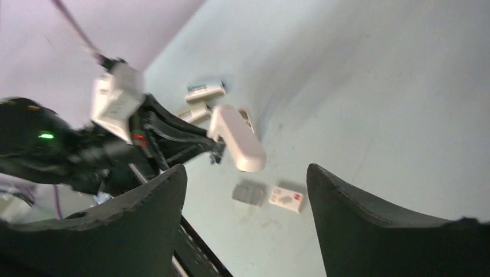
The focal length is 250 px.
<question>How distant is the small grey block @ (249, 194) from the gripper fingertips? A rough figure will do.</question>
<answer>33 centimetres.</answer>
